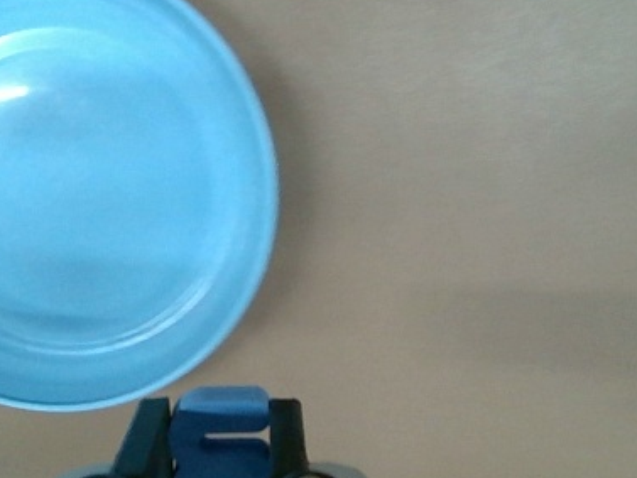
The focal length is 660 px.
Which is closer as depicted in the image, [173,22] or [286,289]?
[173,22]

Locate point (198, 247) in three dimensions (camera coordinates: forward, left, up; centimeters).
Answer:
(29.2, 5.4, -0.4)

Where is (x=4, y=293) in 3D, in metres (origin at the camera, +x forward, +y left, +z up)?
(0.294, 0.146, -0.025)

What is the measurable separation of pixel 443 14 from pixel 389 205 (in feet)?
0.281

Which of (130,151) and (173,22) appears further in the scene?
(130,151)

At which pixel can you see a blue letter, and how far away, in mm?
(220,463), 146 mm

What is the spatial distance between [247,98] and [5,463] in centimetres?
22.3

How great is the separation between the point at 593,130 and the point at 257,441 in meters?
0.217

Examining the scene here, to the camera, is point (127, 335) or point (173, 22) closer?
point (173, 22)

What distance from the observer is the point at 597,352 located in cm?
31.7

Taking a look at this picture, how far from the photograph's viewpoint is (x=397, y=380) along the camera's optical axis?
12.52 inches

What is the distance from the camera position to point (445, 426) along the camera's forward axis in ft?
1.064

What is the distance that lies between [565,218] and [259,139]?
0.142 metres

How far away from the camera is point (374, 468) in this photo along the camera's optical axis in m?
0.328

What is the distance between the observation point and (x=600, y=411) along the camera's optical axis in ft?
1.065

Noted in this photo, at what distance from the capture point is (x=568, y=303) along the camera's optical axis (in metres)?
0.311

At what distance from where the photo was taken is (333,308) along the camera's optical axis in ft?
1.012

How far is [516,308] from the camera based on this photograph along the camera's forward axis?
311mm
